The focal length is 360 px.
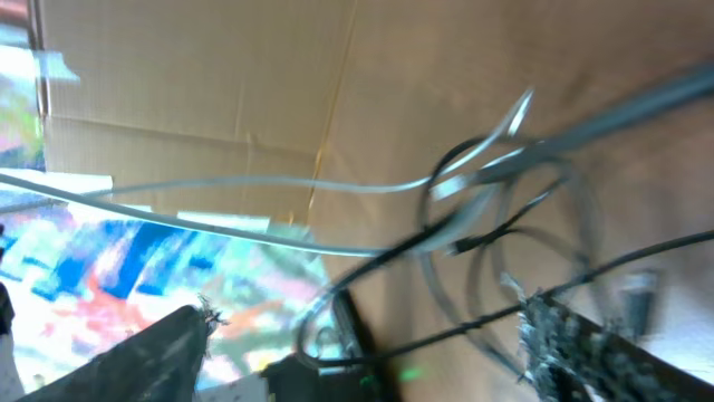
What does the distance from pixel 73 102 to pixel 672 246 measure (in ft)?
3.188

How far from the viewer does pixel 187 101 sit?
808 mm

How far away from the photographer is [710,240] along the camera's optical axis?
0.204 m

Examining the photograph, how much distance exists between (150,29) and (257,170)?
37.5cm

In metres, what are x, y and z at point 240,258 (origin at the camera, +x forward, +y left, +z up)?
(1.038, 0.325, -0.170)

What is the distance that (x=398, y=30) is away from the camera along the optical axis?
60.0cm

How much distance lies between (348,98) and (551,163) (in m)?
0.552

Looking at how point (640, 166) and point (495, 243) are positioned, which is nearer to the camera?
point (640, 166)

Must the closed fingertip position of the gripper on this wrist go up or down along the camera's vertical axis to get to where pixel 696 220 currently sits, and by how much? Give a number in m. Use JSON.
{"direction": "up", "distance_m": 0.022}

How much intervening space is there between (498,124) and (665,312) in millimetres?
212

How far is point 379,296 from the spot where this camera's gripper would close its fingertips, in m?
0.491

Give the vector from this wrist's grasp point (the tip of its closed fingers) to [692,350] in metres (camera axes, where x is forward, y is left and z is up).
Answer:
(0.111, -0.194, -0.052)

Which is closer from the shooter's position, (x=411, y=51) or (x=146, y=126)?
(x=411, y=51)

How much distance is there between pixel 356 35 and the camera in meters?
0.784

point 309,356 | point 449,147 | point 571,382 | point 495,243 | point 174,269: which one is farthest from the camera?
point 174,269

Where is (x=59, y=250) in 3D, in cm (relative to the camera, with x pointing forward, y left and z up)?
(88.1, 72.3, -12.7)

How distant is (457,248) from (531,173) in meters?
0.122

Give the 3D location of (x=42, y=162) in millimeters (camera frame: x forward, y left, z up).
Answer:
(784, 680, 80)

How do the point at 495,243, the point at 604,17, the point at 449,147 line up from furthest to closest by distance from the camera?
1. the point at 449,147
2. the point at 495,243
3. the point at 604,17

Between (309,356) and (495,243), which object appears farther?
(309,356)

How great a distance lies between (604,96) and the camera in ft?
0.877

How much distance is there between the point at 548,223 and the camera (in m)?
0.301

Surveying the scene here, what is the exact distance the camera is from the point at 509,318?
330 mm

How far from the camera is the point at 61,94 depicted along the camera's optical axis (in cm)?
73.8

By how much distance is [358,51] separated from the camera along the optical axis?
767 millimetres

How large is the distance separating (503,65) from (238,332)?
1110mm

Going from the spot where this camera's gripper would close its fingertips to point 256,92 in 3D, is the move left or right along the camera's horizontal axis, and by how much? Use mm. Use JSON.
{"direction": "left", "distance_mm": 227}
